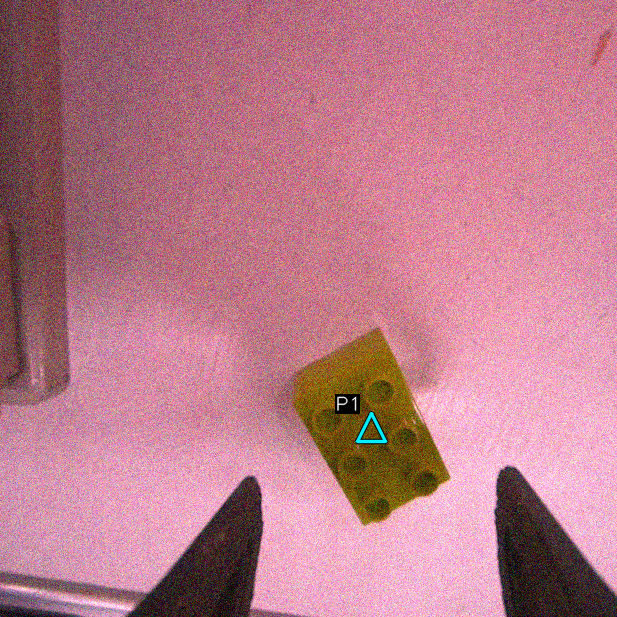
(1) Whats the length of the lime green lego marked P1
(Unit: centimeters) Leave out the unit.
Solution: 5.0
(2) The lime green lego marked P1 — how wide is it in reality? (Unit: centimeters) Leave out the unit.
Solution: 3.1
